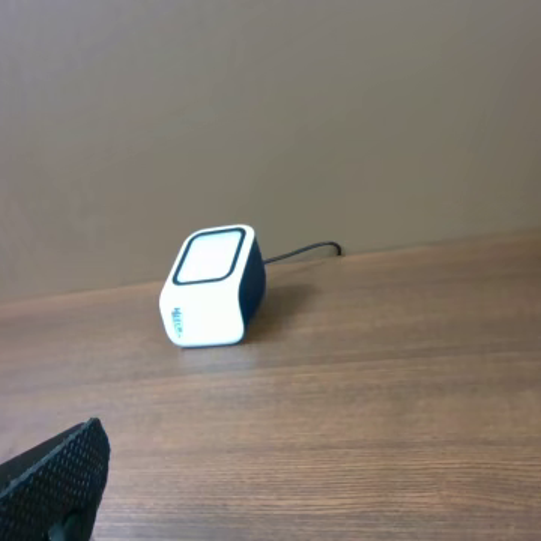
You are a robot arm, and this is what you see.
Distance from the claw tips to the scanner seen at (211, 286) is estimated at 42.0 cm.
